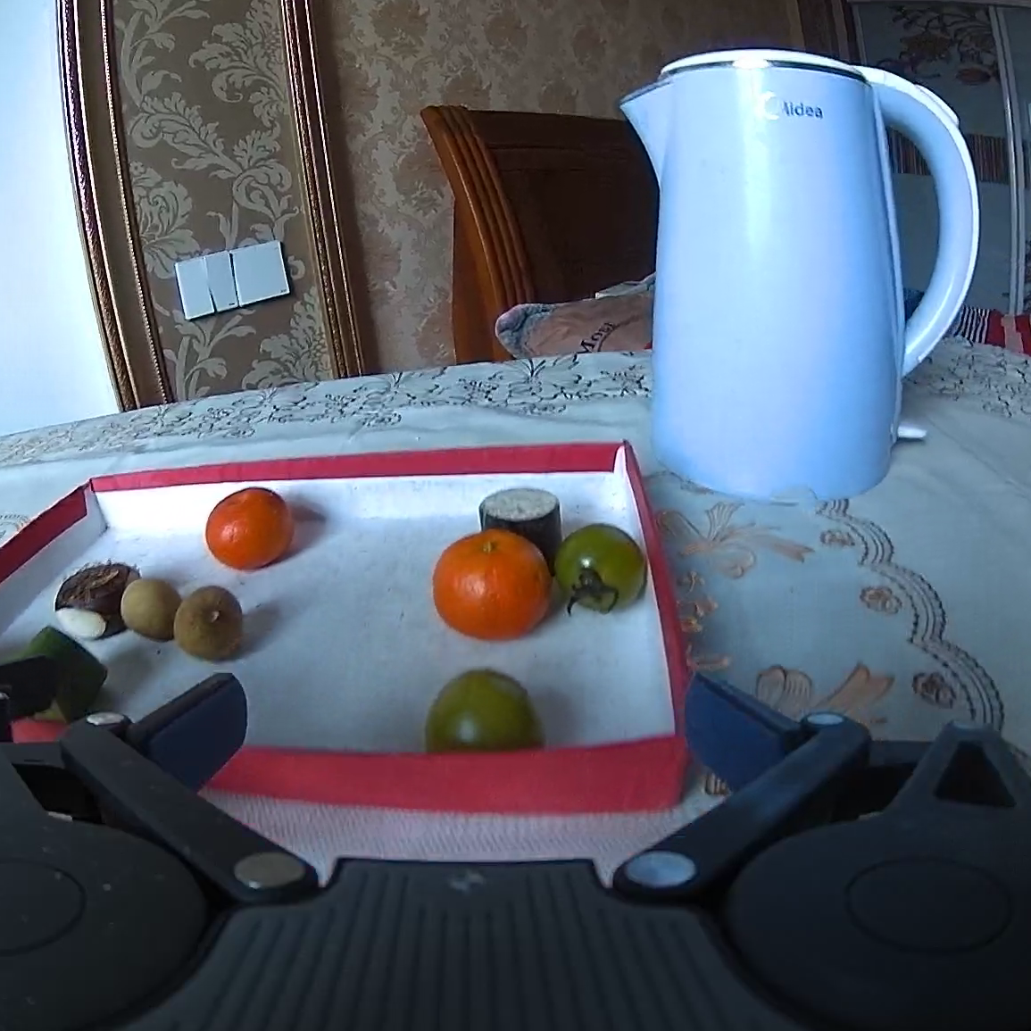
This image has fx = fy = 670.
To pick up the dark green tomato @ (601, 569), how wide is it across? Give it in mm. Approx. 33 mm.
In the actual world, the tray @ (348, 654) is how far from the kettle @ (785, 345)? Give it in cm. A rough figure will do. Approx. 25 cm.
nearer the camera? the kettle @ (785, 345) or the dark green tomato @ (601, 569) The dark green tomato.
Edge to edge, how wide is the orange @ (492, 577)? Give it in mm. Approx. 43 mm.
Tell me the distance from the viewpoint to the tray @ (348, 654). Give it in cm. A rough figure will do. Approx. 25 cm.
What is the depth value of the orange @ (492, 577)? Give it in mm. Approx. 232 mm.
